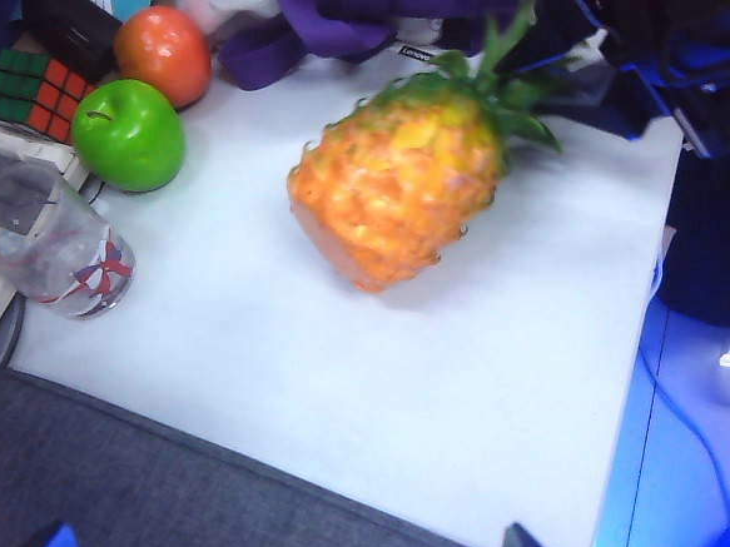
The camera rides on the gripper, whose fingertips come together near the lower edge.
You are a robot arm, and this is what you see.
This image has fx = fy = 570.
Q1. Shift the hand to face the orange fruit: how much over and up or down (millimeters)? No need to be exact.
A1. Left by 131 mm; up by 34 mm

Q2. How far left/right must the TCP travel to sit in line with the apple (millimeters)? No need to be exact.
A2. Left by 145 mm

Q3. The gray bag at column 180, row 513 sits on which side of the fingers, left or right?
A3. Left

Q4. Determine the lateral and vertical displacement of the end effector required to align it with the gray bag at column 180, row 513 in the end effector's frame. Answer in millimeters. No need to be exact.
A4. Left by 80 mm; down by 176 mm

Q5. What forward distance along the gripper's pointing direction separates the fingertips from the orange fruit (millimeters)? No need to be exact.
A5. 412 mm

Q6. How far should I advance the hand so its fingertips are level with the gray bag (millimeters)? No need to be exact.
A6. 154 mm

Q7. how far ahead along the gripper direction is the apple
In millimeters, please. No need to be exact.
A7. 353 mm

